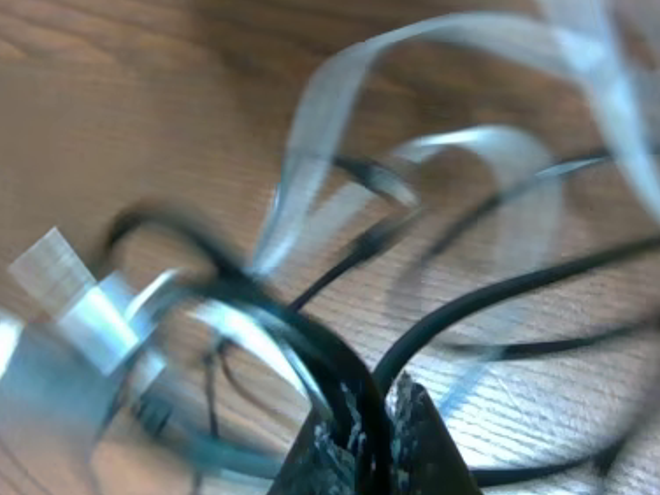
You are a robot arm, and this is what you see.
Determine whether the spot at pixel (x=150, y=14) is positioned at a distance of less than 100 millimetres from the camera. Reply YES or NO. NO
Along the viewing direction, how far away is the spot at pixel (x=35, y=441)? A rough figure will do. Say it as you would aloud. Three hundred forty-eight millimetres
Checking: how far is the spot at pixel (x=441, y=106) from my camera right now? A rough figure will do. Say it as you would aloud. Two hundred twenty-seven millimetres
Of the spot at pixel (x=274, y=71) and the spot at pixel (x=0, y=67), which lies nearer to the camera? The spot at pixel (x=274, y=71)
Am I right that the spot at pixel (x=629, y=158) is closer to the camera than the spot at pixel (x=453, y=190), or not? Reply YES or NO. YES
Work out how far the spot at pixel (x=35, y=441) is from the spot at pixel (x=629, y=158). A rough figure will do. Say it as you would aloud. Three hundred fifty-two millimetres
